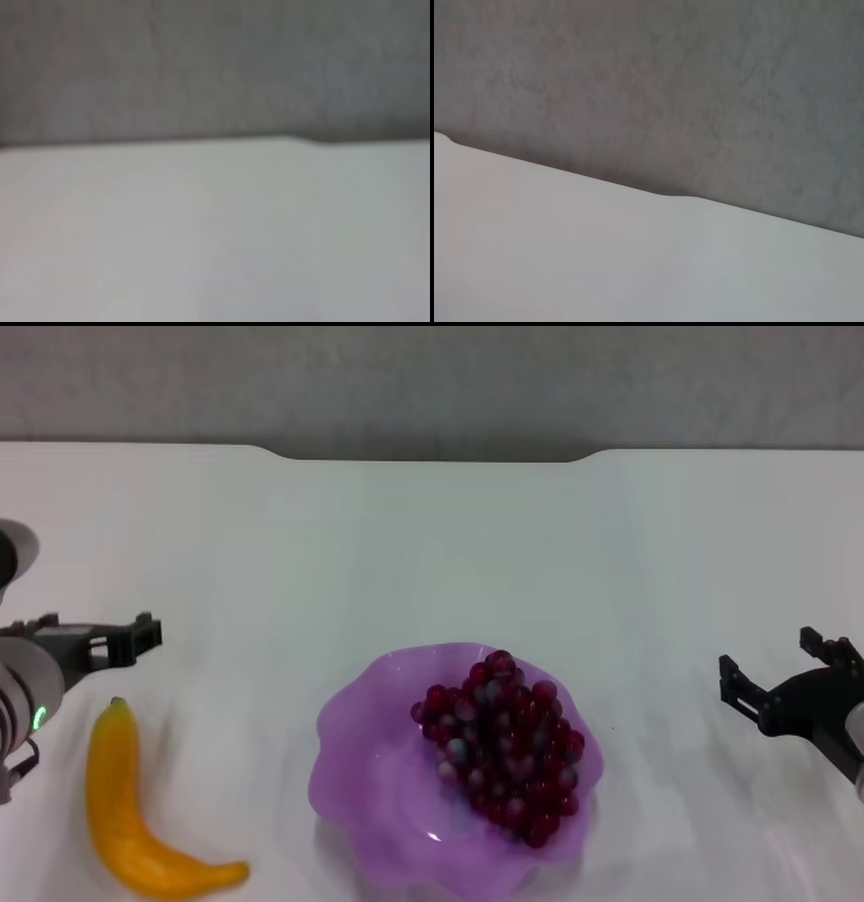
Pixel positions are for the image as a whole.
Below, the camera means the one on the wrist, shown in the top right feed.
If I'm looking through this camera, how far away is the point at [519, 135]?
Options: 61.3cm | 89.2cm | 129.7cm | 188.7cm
61.3cm
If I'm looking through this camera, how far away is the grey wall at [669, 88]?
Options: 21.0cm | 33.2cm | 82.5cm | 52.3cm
52.3cm
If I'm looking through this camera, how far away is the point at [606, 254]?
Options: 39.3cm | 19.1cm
39.3cm
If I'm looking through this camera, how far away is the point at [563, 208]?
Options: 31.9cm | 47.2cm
47.2cm
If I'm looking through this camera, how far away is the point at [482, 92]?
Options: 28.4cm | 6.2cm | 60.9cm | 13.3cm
60.9cm
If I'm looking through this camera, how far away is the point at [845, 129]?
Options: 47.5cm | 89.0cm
47.5cm
